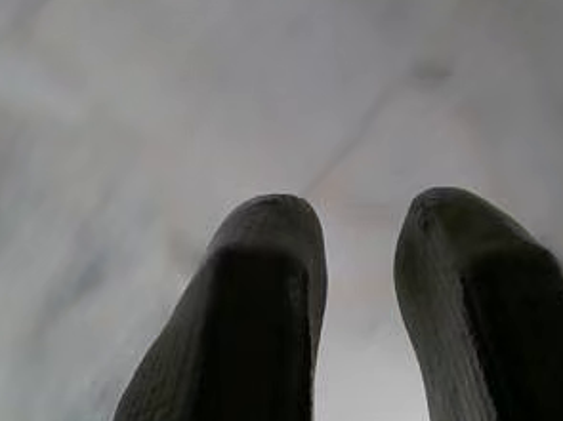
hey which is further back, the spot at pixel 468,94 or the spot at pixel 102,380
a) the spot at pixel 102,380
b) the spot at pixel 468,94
a

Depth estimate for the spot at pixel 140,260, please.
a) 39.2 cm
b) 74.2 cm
b

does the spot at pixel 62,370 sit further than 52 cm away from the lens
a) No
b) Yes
b

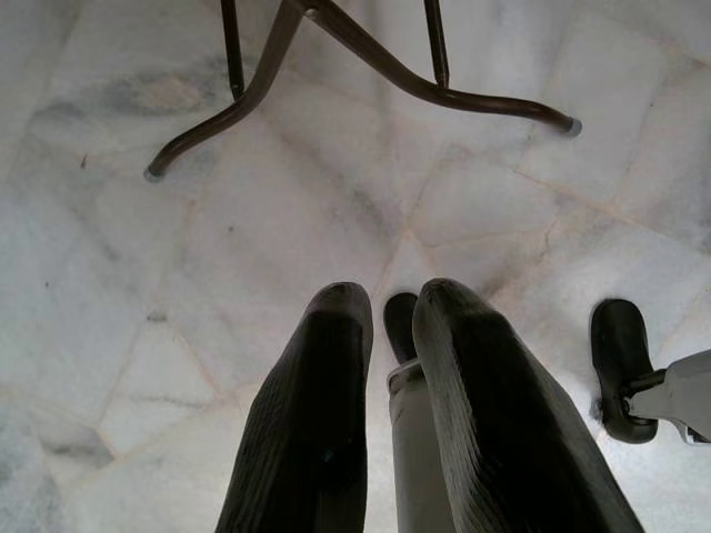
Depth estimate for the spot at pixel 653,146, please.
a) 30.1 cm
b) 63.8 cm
b

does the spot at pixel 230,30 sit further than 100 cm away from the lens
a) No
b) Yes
a

